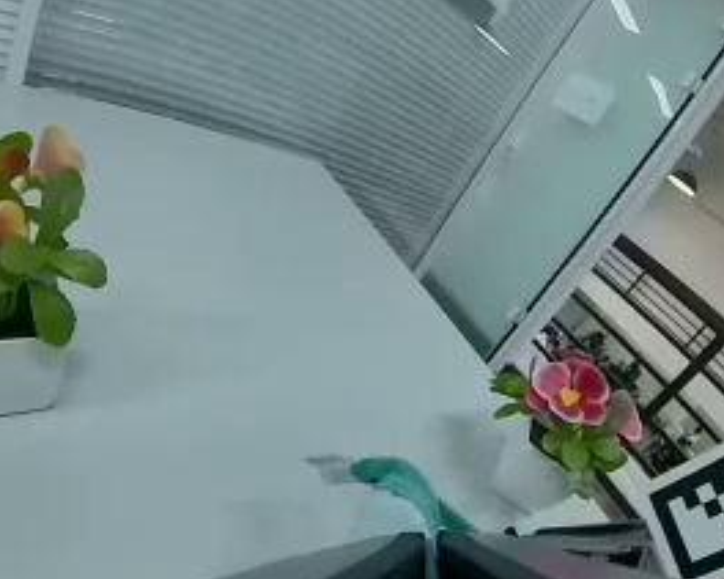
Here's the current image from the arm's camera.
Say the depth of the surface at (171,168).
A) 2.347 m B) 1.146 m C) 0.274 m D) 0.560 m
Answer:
D) 0.560 m
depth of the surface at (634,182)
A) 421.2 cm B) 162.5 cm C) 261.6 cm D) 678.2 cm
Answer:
B) 162.5 cm
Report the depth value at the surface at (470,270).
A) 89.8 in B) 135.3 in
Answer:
A) 89.8 in
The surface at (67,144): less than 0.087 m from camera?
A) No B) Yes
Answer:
A) No
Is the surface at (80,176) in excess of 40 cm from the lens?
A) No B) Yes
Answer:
A) No
